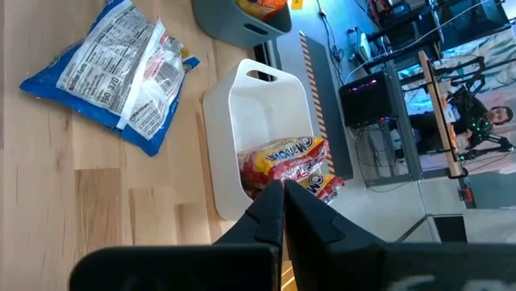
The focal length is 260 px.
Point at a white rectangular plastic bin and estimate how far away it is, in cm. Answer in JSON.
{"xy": [255, 108], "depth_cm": 41.8}
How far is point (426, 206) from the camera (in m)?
4.162
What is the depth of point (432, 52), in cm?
298.6
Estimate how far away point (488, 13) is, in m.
2.736
